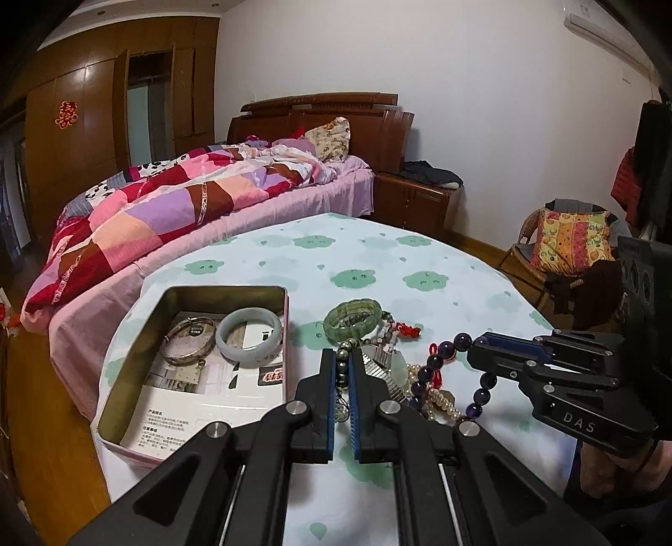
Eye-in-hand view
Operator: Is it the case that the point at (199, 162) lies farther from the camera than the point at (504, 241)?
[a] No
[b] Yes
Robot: a
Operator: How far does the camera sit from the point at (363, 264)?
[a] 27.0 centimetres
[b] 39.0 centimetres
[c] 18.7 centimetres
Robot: b
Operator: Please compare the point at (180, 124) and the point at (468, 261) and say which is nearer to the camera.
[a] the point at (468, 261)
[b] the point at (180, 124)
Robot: a
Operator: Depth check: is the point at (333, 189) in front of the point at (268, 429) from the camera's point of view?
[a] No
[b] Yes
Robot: a
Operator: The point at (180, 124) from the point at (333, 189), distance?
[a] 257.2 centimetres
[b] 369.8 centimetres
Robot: a
